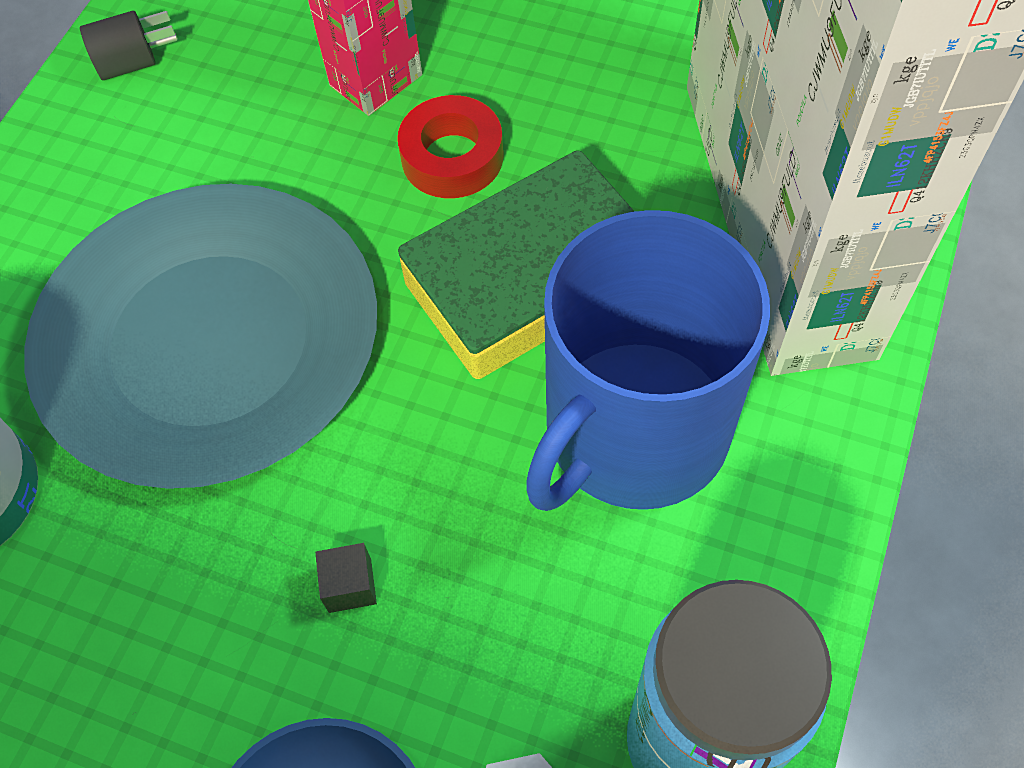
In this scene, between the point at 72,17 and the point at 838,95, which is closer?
the point at 838,95

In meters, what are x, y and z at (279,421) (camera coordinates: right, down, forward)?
(-0.114, 0.018, 0.555)

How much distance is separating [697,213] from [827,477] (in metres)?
0.165

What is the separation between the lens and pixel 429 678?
50.5cm

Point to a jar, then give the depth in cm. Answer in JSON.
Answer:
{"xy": [730, 681], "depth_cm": 36.5}

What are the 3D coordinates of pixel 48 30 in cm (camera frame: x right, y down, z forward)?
(-70.1, -53.5, 171.2)

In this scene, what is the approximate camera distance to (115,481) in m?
0.556

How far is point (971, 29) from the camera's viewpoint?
0.368 m

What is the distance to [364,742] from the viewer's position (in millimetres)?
478

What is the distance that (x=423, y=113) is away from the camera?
0.634 metres

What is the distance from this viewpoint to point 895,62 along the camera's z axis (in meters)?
0.376

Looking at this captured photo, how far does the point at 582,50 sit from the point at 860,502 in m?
0.317

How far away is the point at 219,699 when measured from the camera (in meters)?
0.504

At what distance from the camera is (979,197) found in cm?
150.7

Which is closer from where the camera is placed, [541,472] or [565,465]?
[541,472]

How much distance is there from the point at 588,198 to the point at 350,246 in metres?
0.127

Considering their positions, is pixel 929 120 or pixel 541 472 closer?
pixel 929 120

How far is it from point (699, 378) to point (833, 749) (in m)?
0.184
